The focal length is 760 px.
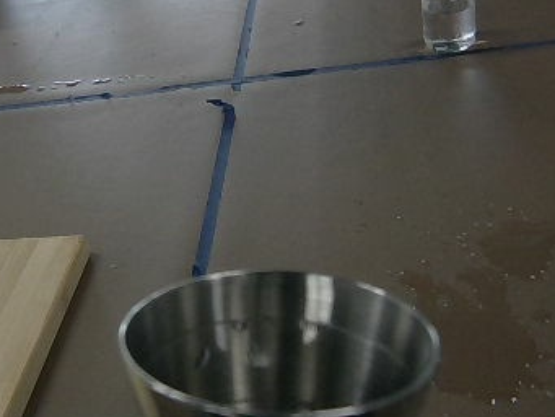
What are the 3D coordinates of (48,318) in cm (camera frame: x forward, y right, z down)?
(47.9, -14.8, 7.1)

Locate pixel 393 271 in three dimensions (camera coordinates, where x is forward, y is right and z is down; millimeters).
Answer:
(493, 73, 40)

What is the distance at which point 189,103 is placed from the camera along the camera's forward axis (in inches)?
27.84

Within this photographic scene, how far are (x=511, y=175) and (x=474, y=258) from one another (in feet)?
0.297

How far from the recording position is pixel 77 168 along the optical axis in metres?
0.647

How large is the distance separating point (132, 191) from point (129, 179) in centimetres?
1.7

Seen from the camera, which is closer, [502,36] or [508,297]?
[508,297]

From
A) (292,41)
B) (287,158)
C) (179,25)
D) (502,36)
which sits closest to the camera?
(287,158)

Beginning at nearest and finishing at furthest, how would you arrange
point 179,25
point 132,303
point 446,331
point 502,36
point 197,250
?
point 446,331 < point 132,303 < point 197,250 < point 502,36 < point 179,25

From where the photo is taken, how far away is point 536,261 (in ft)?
1.581

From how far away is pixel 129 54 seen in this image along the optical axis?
81.7cm

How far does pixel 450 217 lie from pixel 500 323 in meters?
0.098

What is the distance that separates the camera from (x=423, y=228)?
1.707ft

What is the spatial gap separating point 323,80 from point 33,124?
11.20 inches

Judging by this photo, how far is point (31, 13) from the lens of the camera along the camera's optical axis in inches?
37.88

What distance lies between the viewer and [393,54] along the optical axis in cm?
72.1

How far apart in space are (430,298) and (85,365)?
215 mm

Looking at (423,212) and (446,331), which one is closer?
(446,331)

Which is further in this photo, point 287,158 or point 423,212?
point 287,158

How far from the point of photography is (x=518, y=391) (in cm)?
41.0

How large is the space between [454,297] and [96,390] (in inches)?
8.73

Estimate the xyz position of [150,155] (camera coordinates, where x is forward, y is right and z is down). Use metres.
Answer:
(0.645, -0.109, -0.046)

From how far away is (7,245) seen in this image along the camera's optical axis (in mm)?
545
